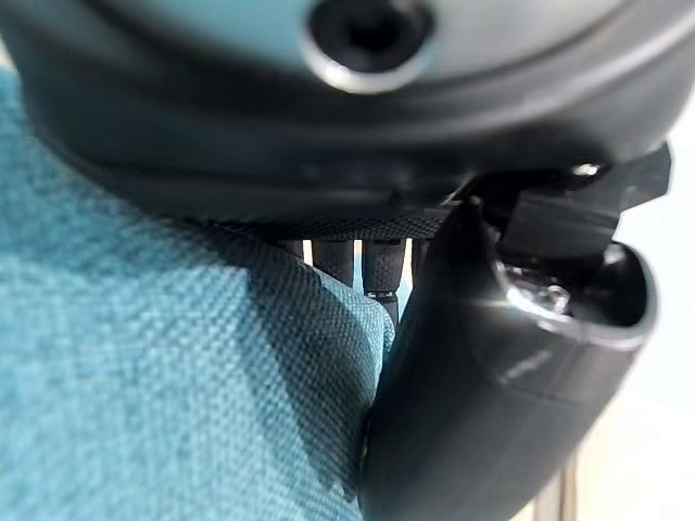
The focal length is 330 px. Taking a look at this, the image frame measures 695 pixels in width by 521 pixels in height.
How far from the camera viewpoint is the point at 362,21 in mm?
45

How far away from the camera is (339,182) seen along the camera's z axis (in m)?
0.06

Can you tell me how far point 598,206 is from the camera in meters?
0.07

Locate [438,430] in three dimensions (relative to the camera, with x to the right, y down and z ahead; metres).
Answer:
(0.018, 0.037, 0.077)

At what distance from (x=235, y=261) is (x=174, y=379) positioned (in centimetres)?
2.8

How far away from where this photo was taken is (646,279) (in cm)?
7.4

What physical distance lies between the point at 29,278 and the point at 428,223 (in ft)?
0.27

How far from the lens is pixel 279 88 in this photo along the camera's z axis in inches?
1.93

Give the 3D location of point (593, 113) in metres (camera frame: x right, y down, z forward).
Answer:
(0.037, -0.026, 0.053)

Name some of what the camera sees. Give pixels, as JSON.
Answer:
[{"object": "blue fabric", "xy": [140, 380]}]

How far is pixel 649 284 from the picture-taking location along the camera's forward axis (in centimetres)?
7.3

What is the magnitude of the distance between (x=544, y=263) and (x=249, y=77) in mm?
68

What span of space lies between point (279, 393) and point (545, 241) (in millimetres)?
67

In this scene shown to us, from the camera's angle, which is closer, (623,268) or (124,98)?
(124,98)

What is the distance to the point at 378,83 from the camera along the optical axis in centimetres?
4.9

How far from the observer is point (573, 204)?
0.07 metres

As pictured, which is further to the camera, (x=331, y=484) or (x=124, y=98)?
(x=331, y=484)

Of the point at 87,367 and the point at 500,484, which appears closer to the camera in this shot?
the point at 87,367
